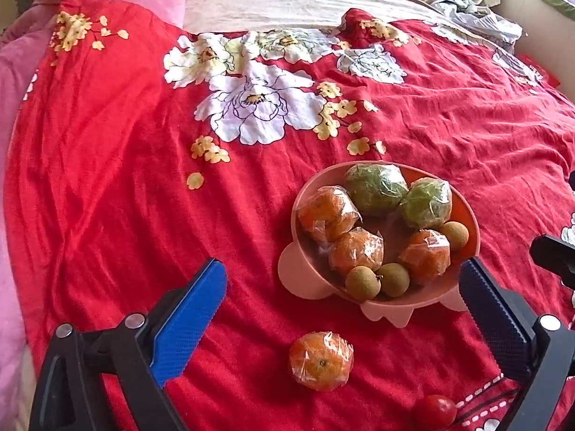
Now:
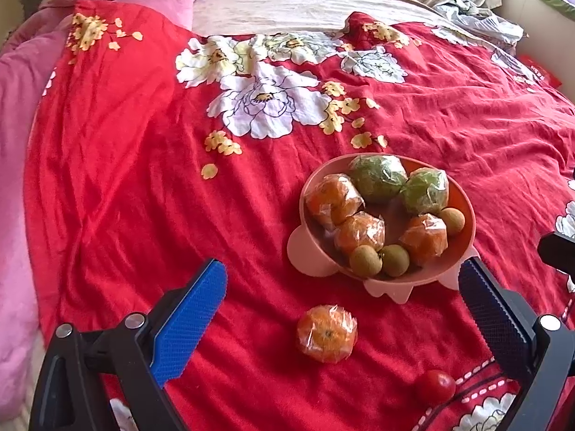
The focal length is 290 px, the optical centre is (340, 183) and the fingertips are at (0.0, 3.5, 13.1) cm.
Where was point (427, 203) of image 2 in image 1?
[429, 218]
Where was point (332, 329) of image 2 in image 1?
[327, 358]
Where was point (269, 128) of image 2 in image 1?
[259, 133]
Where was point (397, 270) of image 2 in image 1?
[396, 290]
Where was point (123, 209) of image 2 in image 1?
[106, 222]
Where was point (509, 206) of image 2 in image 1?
[515, 218]
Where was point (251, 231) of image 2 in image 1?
[239, 248]
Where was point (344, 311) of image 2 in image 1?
[340, 338]
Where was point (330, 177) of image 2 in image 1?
[324, 190]
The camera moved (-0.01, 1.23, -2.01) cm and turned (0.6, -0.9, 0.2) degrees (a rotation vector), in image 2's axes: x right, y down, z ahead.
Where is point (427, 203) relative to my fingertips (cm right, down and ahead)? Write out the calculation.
In image 1: (429, 218)
Lens distortion: small
With the camera's turn undone = (429, 218) rotated by (-0.6, 0.9, -0.2) degrees = (434, 221)
Shift in y = 221 - 203 = 18 px
Pixels from centre = 221 - 183 = 38 px
Depth = (focal length · move down - pixels from centre · move ahead) / shift = (290 · 1.23 - 38 · (-2.01)) / 18 = (356.7 - (-76.38)) / 18 = 433.08 / 18 = 24.1 cm
Right of the camera ≈ 7.4 cm
Down from the camera ≈ 1.8 cm
Offset = (right, down, depth) - fingertips = (7.4, 1.8, 24.1) - (0.0, 3.5, 13.1) = (7.4, -1.7, 11.0) cm
Between the fingers? no
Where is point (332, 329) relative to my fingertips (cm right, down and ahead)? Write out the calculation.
In image 1: (327, 358)
Lens distortion: too large to triangulate
Estimated depth ≈ 16.8 cm
Right of the camera ≈ -0.5 cm
Down from the camera ≈ 9.3 cm
Offset = (right, down, depth) - fingertips = (-0.5, 9.3, 16.8) - (0.0, 3.5, 13.1) = (-0.5, 5.8, 3.7) cm
Between the fingers? no
